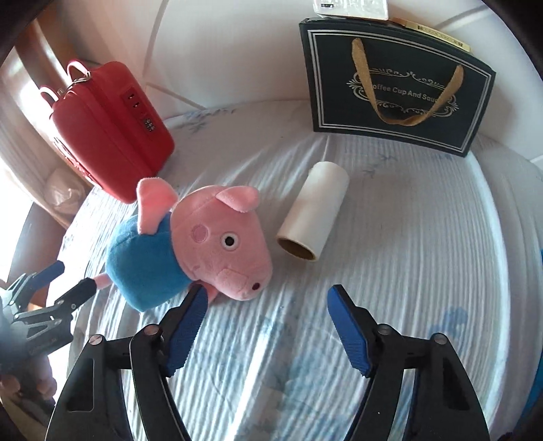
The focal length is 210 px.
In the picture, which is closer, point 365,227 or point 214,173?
point 365,227

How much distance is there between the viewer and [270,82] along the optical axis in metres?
0.344

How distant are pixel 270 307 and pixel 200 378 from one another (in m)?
0.105

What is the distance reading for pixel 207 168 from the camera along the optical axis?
0.308 meters

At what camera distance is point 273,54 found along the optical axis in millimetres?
286

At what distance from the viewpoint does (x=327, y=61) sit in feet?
0.615

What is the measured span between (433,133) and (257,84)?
34.0 cm

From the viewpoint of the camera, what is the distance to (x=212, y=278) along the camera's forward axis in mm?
163

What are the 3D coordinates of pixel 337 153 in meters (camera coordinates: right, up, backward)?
(0.096, 0.102, -0.264)

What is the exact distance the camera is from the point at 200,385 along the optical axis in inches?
6.10

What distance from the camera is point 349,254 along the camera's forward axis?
19.8 cm

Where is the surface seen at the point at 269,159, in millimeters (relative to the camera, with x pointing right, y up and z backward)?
(2, 97, -286)

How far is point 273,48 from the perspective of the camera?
274 mm

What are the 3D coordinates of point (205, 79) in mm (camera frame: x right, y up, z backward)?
(-138, 330, -363)

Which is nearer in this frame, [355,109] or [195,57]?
[355,109]

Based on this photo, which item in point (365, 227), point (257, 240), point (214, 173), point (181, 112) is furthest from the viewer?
point (181, 112)

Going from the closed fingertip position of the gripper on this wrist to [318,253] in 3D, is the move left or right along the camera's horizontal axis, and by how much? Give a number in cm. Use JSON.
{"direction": "right", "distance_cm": 4.5}

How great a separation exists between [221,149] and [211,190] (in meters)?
0.196

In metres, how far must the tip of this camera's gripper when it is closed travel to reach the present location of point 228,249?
0.048

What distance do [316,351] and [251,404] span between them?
7.9cm

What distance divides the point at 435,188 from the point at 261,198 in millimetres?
233

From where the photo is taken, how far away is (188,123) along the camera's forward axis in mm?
394

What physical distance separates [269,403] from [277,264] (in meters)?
0.141

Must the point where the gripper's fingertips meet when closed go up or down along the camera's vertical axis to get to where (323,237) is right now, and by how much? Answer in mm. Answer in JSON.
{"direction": "up", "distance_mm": 28}

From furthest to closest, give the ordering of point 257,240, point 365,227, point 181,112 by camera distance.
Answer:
1. point 181,112
2. point 365,227
3. point 257,240

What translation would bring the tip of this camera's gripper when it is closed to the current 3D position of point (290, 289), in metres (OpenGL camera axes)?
(0.021, -0.023, -0.066)

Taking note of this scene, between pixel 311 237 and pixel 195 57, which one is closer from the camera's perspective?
pixel 311 237
